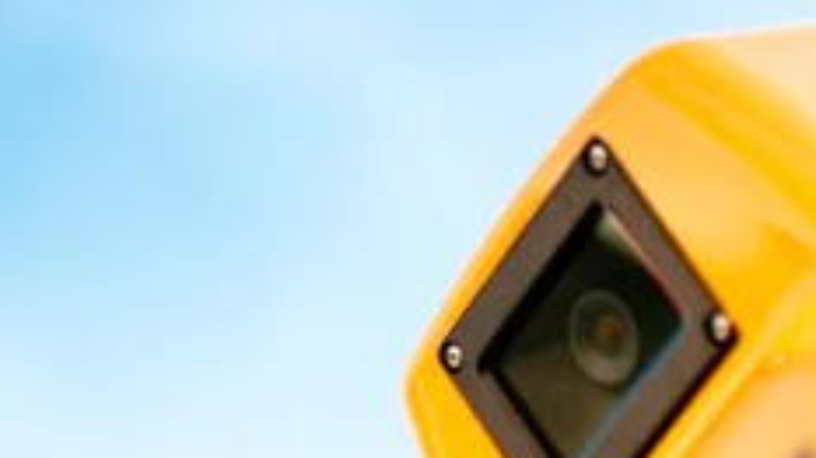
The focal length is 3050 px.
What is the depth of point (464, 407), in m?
0.883
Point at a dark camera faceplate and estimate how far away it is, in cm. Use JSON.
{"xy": [534, 319], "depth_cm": 86.7}
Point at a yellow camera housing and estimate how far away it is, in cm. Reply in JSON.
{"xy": [758, 291], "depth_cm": 79.6}
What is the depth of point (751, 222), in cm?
80.4
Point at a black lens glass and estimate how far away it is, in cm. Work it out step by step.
Pixel: (583, 337)
Edge pixels: (541, 442), (625, 229)
Span in pixels = √((625 − 541)² + (442 − 229)²) = 229 px
Physical span ≈ 6.4 cm
Distance from the camera = focal length × physical span ÷ span in pixels = 3050 × 6.4 ÷ 229 = 85.2 cm
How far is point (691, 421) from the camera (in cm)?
80.5
